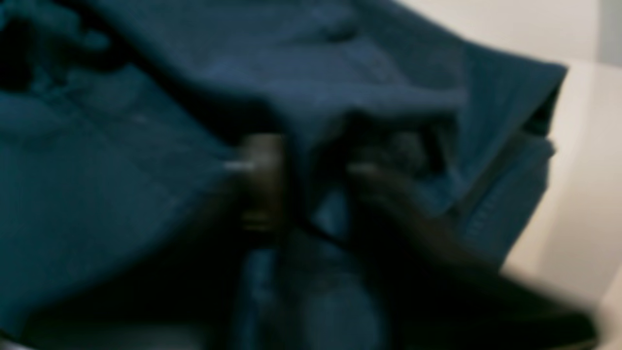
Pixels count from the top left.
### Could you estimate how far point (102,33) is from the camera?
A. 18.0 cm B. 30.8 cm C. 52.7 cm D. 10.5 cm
D. 10.5 cm

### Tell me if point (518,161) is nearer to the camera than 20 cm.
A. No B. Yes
B. Yes

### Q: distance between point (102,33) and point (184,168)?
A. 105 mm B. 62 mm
B. 62 mm

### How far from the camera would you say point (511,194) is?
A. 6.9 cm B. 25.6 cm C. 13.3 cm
C. 13.3 cm

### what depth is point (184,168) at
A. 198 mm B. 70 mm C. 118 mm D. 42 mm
C. 118 mm

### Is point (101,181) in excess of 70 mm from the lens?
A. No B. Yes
B. Yes

